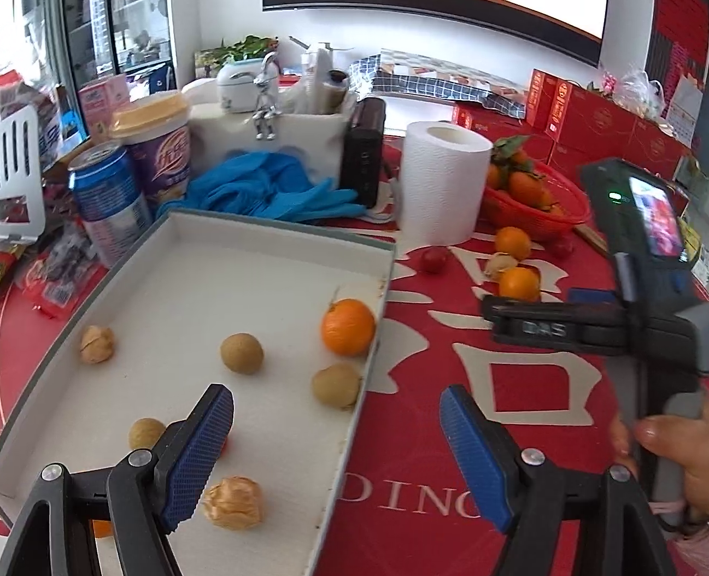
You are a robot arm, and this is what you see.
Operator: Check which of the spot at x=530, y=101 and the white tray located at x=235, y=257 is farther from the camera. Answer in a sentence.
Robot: Given the spot at x=530, y=101 and the white tray located at x=235, y=257, the farther one from the lens is the spot at x=530, y=101.
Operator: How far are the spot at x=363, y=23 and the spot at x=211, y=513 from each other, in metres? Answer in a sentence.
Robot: As the crow flies, the spot at x=363, y=23 to the spot at x=211, y=513 is 2.007 m.
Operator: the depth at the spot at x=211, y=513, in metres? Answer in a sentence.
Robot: The distance between the lens and the spot at x=211, y=513 is 0.120 m.
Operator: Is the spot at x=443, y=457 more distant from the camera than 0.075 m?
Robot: Yep
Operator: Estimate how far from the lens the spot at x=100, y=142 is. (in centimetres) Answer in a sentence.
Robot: In this image, the depth of the spot at x=100, y=142 is roughly 25.5 cm.
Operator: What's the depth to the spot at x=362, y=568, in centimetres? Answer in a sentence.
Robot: The depth of the spot at x=362, y=568 is 12.6 cm.
